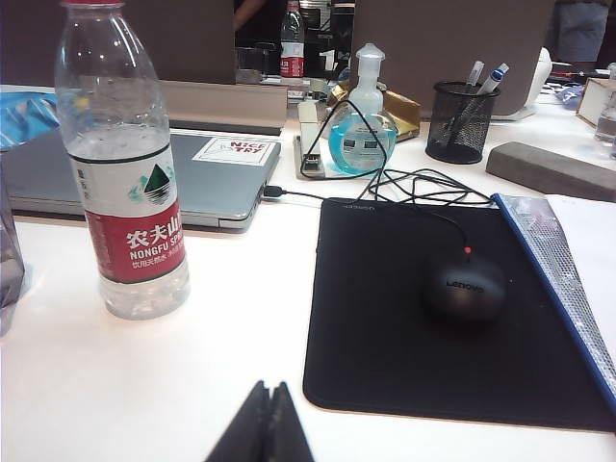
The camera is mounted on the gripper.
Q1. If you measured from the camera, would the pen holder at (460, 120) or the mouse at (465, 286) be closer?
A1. the mouse

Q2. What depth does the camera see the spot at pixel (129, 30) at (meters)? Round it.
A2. 0.26 m

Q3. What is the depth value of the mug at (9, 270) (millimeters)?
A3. 329 mm

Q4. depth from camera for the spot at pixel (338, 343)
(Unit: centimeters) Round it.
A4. 32 cm

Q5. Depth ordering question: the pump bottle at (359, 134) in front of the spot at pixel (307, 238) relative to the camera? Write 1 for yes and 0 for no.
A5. 0

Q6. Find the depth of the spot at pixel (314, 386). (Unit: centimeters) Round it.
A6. 28 cm

